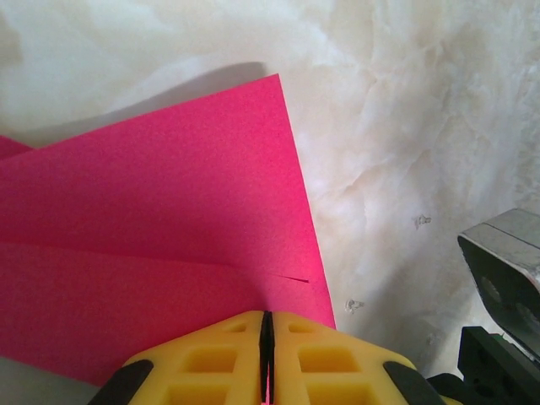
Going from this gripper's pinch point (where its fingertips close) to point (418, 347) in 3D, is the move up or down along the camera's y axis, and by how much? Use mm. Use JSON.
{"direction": "down", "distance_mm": 37}

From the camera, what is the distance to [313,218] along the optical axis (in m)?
0.102

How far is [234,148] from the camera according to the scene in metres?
0.078

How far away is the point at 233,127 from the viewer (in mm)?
77

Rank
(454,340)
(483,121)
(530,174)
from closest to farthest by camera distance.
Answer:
(483,121) → (454,340) → (530,174)

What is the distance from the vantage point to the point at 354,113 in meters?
0.107

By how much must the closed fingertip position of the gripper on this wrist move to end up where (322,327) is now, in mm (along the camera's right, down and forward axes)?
(13, -5, -15)

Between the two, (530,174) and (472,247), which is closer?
(472,247)

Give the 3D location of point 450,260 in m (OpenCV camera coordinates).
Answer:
(0.098, 0.029, 0.174)

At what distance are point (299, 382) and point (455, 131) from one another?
0.471 ft

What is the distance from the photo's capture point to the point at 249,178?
0.082 m

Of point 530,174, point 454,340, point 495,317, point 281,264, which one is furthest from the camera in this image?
point 530,174

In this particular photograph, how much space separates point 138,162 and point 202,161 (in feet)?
0.046

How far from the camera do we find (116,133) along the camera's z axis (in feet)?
0.203

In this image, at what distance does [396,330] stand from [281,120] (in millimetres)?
114

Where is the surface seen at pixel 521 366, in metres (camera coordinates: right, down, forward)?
(0.101, 0.063, 0.129)

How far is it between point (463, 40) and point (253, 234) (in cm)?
13.6

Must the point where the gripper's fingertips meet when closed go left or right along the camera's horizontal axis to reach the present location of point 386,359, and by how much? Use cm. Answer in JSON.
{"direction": "right", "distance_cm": 2.3}

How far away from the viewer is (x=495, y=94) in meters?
0.179

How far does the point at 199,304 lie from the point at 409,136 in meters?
0.102

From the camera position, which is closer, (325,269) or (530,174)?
(325,269)

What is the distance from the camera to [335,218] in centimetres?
10.9

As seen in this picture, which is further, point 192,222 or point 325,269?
point 325,269

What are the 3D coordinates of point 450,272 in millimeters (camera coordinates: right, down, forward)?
(99, 36, 176)

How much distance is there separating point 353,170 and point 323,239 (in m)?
0.025

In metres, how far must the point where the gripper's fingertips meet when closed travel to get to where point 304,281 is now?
0.018

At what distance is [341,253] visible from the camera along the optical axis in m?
0.114
